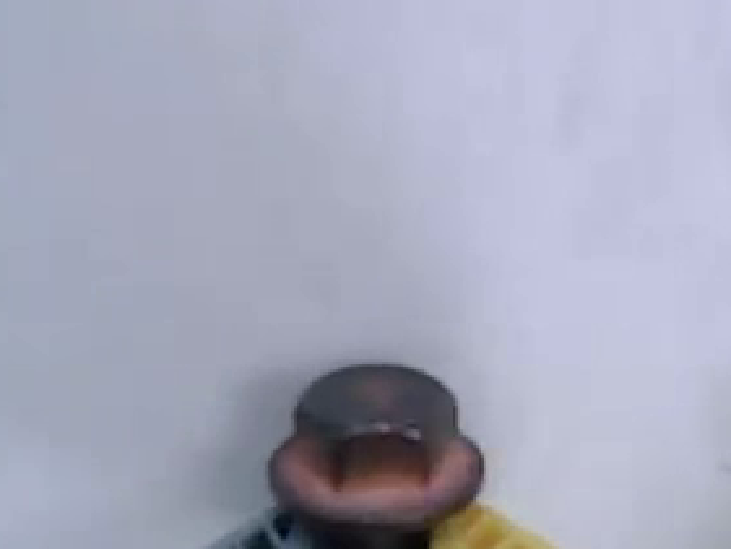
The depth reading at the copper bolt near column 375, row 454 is 0.109 metres.
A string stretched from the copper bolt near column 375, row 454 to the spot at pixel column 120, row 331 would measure 0.029 metres.
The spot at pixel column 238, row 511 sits 0.124 metres from the camera.
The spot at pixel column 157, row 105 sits 0.112 metres from the camera.
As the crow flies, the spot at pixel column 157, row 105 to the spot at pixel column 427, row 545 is 0.049 metres.
